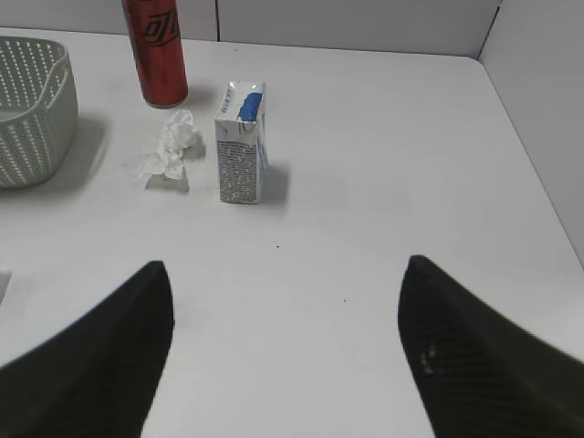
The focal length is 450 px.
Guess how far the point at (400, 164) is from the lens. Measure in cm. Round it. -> 50
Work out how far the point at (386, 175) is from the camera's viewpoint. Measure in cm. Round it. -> 49
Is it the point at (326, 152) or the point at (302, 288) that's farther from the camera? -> point at (326, 152)
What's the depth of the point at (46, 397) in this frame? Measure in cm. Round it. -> 6
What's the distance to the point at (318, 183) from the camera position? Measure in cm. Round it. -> 48
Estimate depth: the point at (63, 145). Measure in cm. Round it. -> 46
